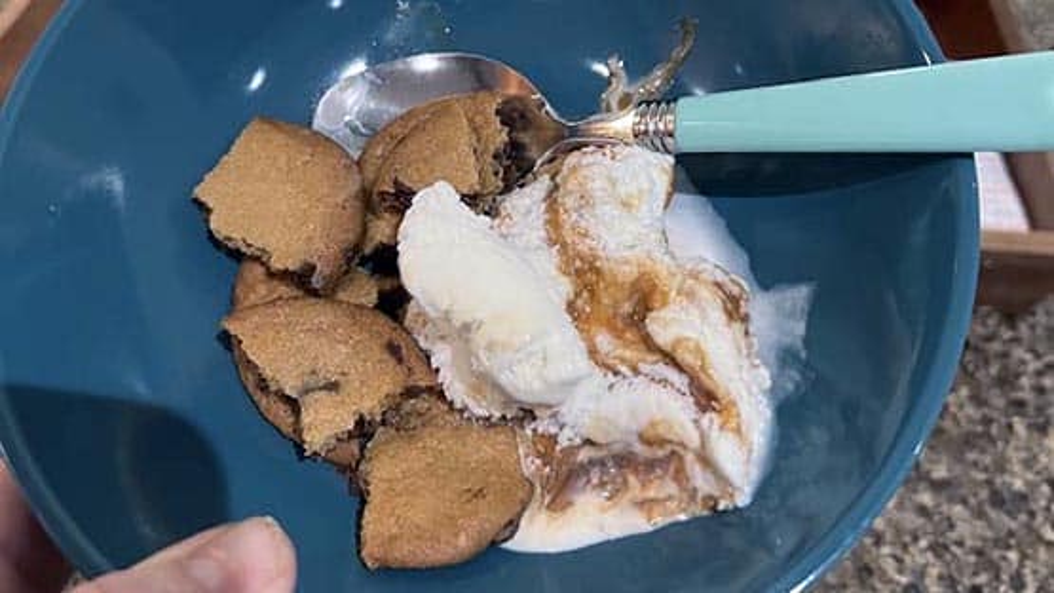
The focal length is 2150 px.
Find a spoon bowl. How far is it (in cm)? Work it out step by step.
Pixel: (407, 92)
Opposite edges: (314, 116), (509, 67)
Apparent size = √((509 − 314)² + (116 − 67)²) = 201 px
Actual size ≈ 4.9 cm
Depth = focal length × actual size / apparent size = 2150 × 4.9 / 201 = 52.4 cm
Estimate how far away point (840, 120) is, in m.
0.454
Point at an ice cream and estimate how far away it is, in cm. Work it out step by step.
Pixel: (593, 344)
Opposite edges: (445, 185), (707, 512)
Apparent size = √((707 − 445)² + (512 − 185)²) = 419 px
Actual size ≈ 9.0 cm
Depth = focal length × actual size / apparent size = 2150 × 9.0 / 419 = 46.2 cm
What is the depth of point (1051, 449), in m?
0.514
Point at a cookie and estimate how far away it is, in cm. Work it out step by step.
Pixel: (329, 363)
Opposite edges: (225, 325), (433, 386)
Apparent size = √((433 − 225)² + (386 − 325)²) = 217 px
Actual size ≈ 4.7 cm
Depth = focal length × actual size / apparent size = 2150 × 4.7 / 217 = 46.6 cm
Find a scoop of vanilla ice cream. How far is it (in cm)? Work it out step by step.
Pixel: (490, 299)
Opposite edges: (411, 206), (568, 394)
Apparent size = √((568 − 411)² + (394 − 206)²) = 245 px
Actual size ≈ 5.2 cm
Depth = focal length × actual size / apparent size = 2150 × 5.2 / 245 = 45.6 cm
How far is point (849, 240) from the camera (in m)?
0.477
